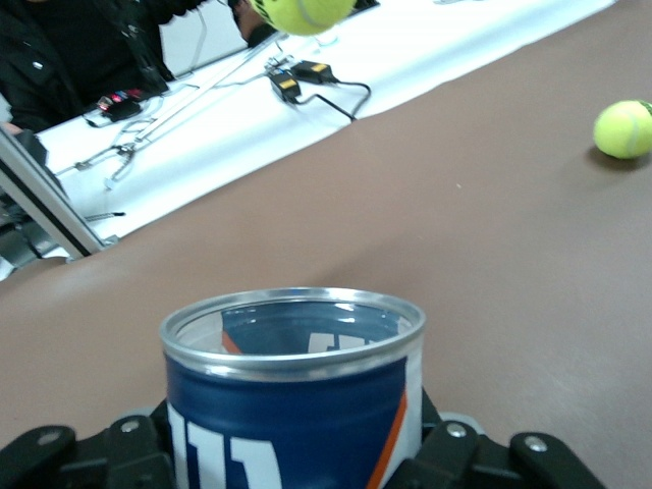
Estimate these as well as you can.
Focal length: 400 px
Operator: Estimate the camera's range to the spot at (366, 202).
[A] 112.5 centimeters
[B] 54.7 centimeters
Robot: [B]
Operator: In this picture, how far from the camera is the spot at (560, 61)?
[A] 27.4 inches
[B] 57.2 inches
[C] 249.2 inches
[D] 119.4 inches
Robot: [A]
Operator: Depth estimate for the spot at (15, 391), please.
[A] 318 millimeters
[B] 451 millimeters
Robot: [B]
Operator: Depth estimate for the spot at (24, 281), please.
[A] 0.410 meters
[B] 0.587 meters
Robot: [B]
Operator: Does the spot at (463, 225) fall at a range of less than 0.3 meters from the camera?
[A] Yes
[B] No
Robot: [B]
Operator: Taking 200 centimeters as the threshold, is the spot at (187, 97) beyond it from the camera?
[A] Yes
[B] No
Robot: [B]
